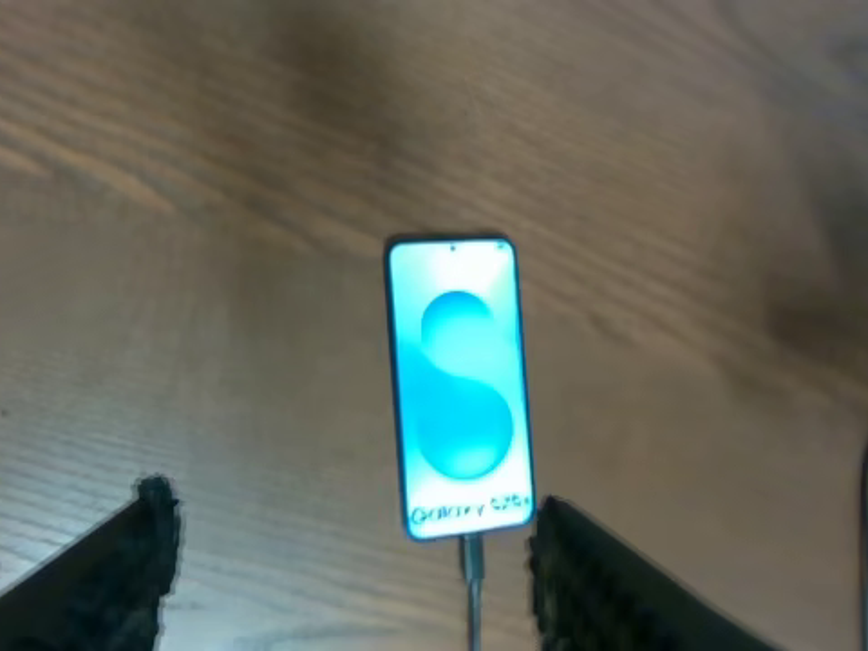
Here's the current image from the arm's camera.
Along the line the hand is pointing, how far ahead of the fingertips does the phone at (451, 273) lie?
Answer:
Approximately 8.9 in
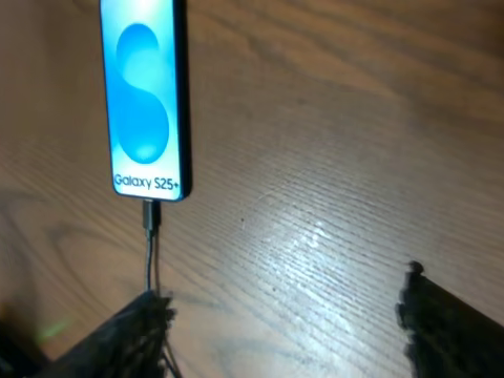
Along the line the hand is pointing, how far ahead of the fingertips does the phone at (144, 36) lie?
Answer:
Approximately 7.5 in
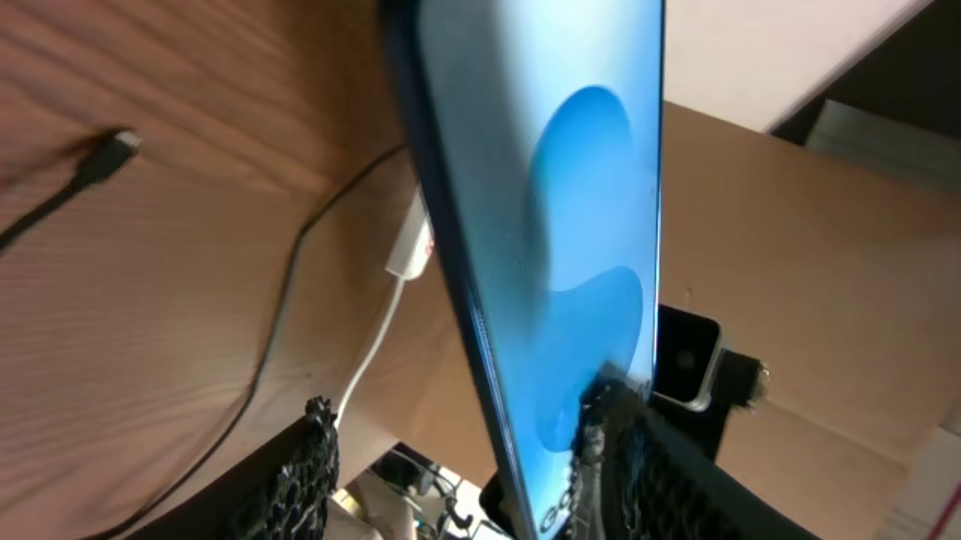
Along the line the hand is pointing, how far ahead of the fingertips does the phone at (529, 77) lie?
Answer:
Approximately 0.5 in
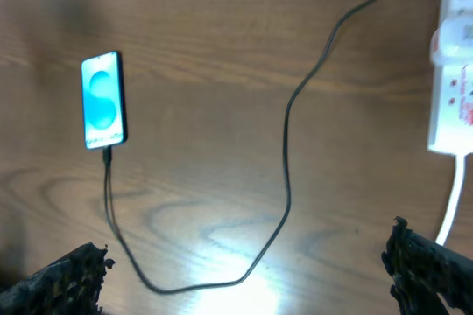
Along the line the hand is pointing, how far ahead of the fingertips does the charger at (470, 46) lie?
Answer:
Approximately 10.0 in
